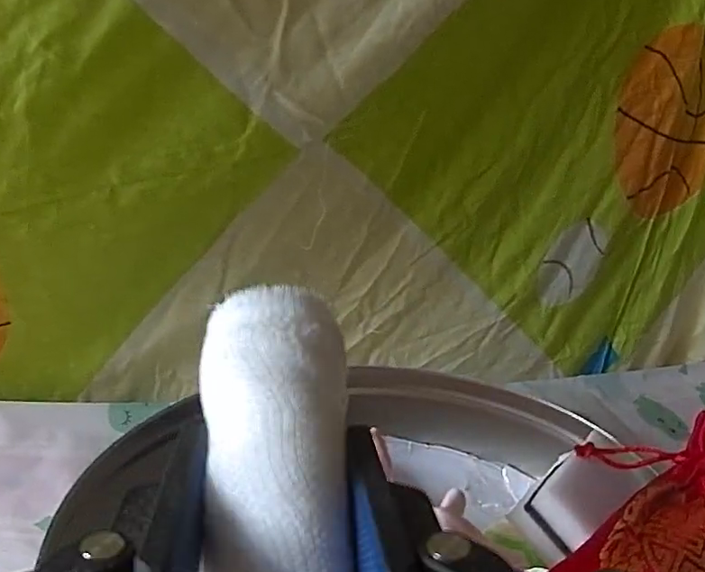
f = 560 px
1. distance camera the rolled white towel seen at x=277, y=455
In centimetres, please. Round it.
10
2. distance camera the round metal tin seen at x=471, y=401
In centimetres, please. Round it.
30
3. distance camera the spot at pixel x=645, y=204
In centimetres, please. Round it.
40
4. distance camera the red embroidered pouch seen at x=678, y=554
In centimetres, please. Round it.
15
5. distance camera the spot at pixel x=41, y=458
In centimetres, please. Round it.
28
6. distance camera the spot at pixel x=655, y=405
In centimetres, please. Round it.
41
